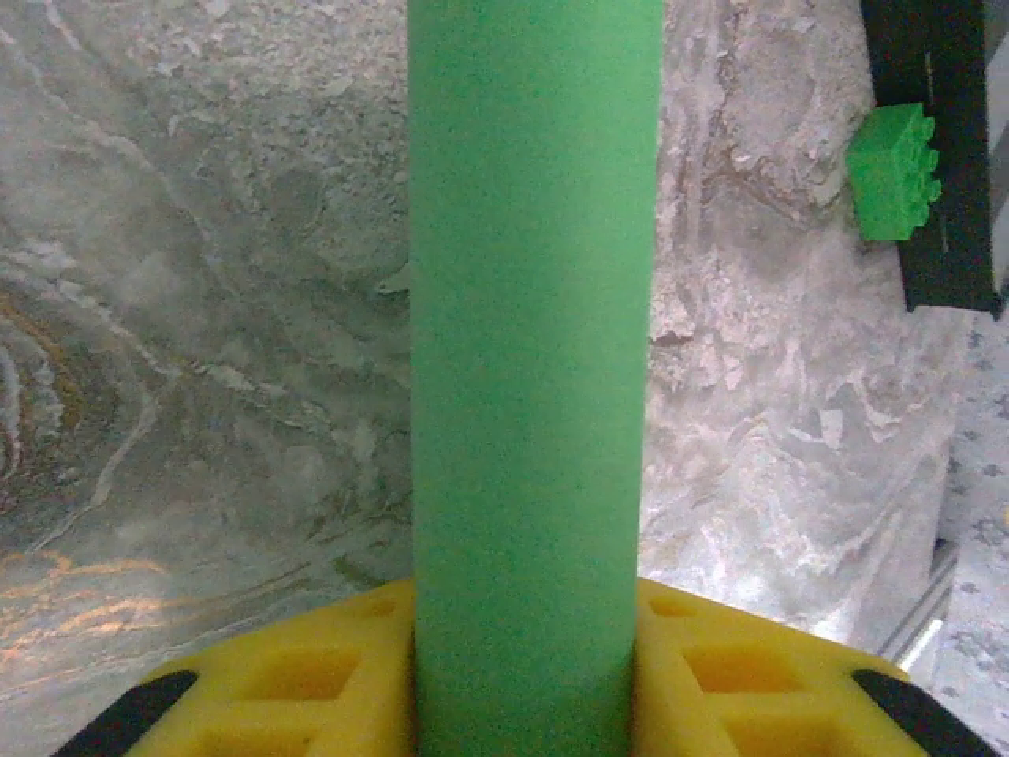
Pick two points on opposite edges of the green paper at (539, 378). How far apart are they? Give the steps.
Physical size ≈ 2.2 cm
Endpoints: (413, 378), (644, 378)
Apparent size = 644 − 413 = 231 px
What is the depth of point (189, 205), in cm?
10.5
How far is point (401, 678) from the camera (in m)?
0.066
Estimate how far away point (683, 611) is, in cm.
7.8
